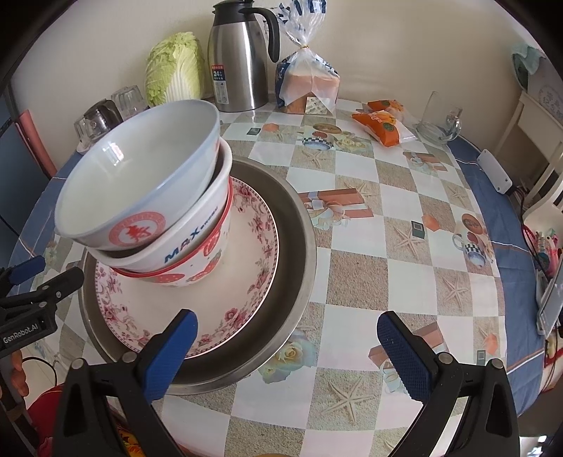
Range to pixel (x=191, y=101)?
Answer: The camera is 10.9 cm from pixel (x=191, y=101).
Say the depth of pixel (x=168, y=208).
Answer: Roughly 8.1 cm.
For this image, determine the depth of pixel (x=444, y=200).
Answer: About 27.5 cm from the camera.
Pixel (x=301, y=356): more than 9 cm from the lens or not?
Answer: yes
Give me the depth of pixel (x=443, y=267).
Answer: Looks like 21.8 cm.
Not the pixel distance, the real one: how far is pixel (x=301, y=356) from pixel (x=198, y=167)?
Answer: Looks like 16.9 cm.
